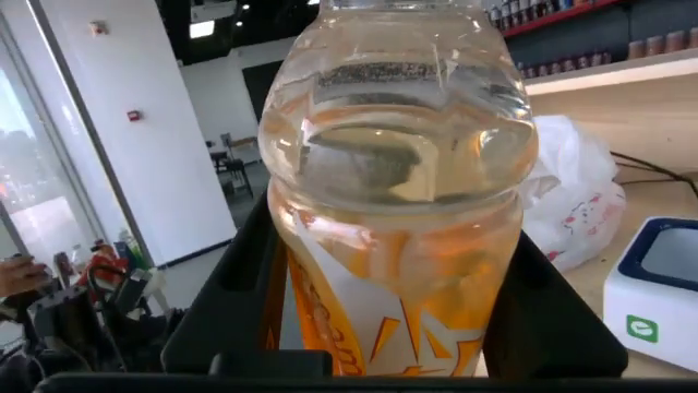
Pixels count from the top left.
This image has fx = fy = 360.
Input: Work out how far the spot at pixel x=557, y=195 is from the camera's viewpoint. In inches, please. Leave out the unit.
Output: 16.2
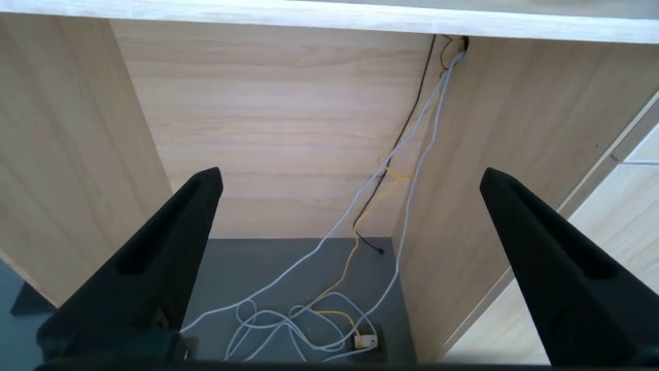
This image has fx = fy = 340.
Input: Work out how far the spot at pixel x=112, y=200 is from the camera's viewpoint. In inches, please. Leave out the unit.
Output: 28.1
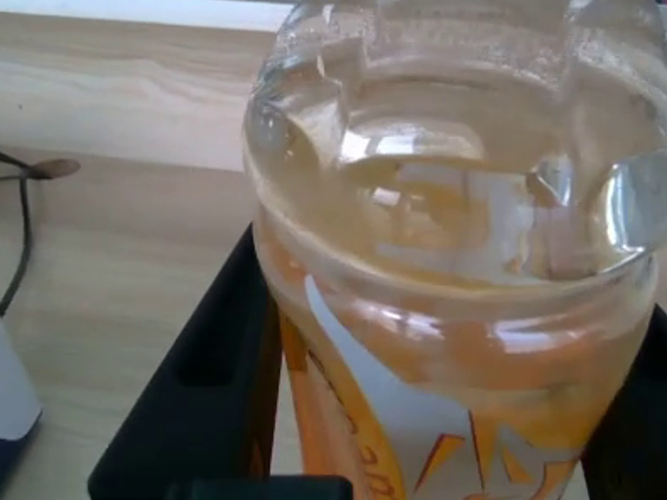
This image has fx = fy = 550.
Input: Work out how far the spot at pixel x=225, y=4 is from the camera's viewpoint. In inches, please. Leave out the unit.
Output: 13.5
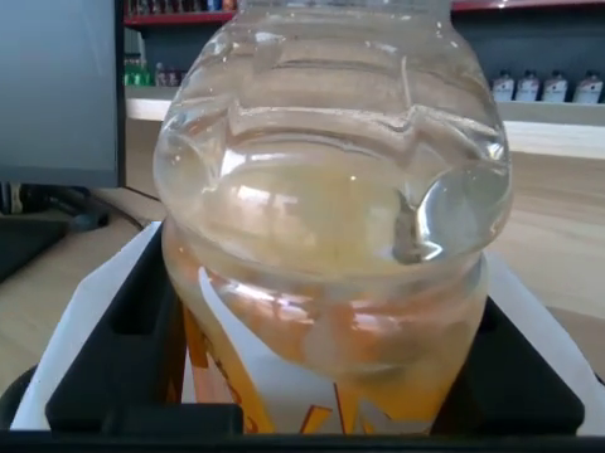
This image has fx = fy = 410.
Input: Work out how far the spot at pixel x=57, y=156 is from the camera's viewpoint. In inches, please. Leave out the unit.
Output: 14.0
